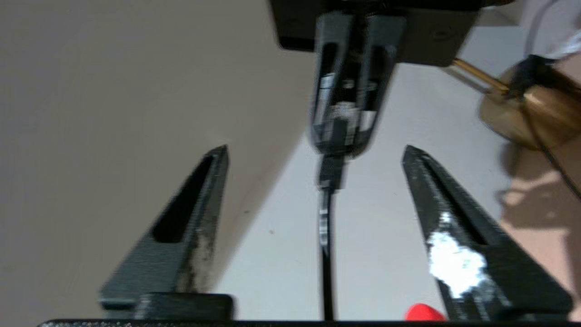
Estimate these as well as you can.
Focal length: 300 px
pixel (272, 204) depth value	45.8 cm
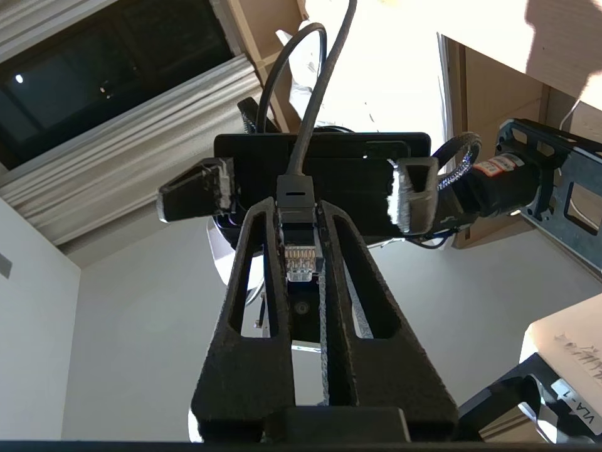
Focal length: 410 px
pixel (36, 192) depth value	238.5 cm
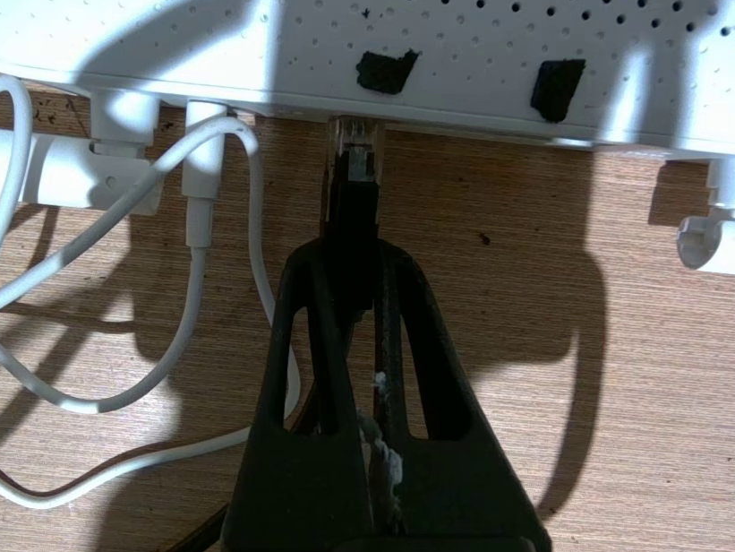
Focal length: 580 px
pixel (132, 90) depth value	11.0 cm
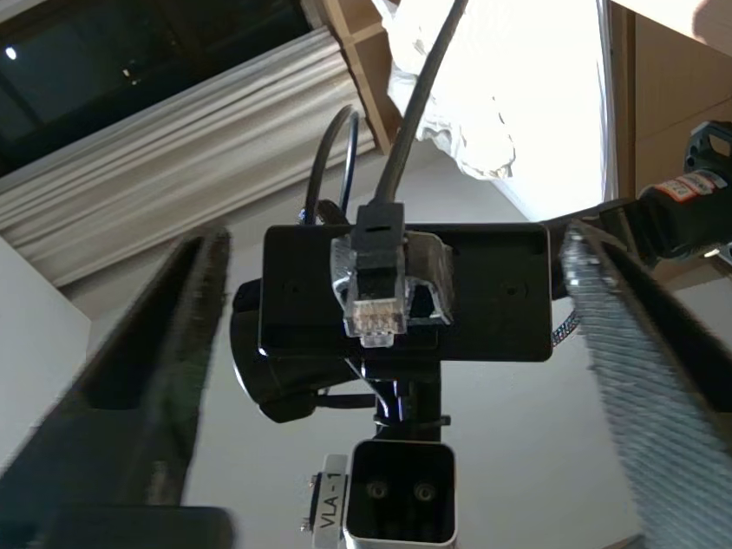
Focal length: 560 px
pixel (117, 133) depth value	240.7 cm
